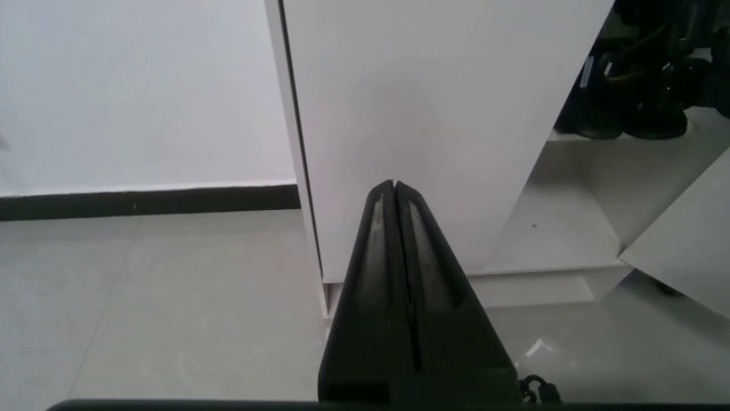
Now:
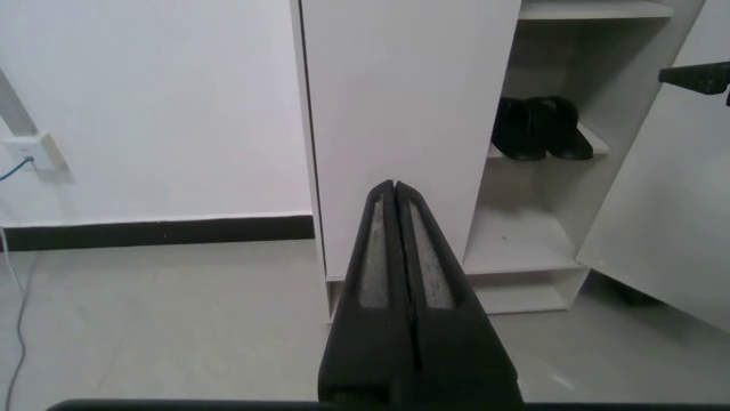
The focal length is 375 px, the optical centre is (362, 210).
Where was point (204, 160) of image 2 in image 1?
[169, 122]
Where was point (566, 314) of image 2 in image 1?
[595, 305]
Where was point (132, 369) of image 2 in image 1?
[104, 368]
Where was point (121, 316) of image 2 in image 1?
[89, 304]
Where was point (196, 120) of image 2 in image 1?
[151, 72]
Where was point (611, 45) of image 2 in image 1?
out of view
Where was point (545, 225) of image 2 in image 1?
[585, 210]
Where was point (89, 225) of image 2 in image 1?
[43, 195]
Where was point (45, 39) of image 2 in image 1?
out of view
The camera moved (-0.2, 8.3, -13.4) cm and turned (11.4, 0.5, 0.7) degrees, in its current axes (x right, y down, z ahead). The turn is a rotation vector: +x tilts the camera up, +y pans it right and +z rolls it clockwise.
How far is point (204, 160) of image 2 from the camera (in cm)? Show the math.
Match in image 1: (169, 122)
Lens distortion: small
Without the rotation = (169, 122) rotated by (-11.4, -0.5, -0.7) degrees = (169, 200)
Disparity in y = 200 - 160 = 40 px
Pixels from centre = 200 - 210 = -10 px
Depth = (focal length * move down - pixels from centre * move ahead) / disparity = (375 * 8.3 - (-10) * (-13.4)) / 40 = (3112.5 - 134) / 40 = 2978.5 / 40 = 74.5 cm
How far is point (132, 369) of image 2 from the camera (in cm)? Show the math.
Match in image 1: (104, 368)
Lens distortion: small
Without the rotation = (104, 368) rotated by (-11.4, -0.5, -0.7) degrees = (71, 471)
Disparity in y = 471 - 369 = 102 px
Pixels from centre = 471 - 210 = 261 px
Depth = (focal length * move down - pixels from centre * move ahead) / disparity = (375 * 8.3 - 261 * (-13.4)) / 102 = (3112.5 - (-3497.4)) / 102 = 6609.9 / 102 = 64.8 cm
